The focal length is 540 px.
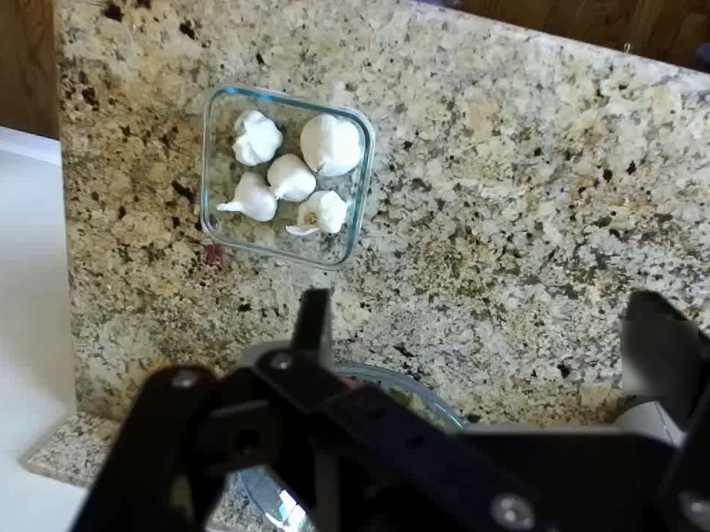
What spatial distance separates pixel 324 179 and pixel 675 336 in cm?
47.6

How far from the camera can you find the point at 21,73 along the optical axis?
162.8 centimetres

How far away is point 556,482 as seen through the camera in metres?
0.083

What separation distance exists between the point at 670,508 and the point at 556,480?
1.8cm

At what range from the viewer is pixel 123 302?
71.7 centimetres

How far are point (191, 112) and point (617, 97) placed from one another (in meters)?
0.422

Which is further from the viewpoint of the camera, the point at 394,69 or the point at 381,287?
the point at 381,287

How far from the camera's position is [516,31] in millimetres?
483

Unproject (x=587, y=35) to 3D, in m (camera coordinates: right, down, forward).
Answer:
(0.550, -0.545, 1.260)

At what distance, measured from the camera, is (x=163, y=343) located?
0.733 meters

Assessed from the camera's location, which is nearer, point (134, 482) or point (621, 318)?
point (134, 482)

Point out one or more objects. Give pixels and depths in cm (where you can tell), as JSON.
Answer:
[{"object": "speckled granite counter", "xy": [509, 185], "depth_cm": 54.2}, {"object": "small square glass bowl", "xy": [205, 180]}]

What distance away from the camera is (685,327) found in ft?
0.423

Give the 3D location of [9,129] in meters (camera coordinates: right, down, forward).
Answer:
(-1.038, -0.412, 1.688)

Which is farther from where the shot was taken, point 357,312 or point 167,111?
point 357,312

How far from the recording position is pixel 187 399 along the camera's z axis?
0.334 feet

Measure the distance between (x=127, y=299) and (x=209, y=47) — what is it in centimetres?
34.3

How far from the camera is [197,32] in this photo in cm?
54.4
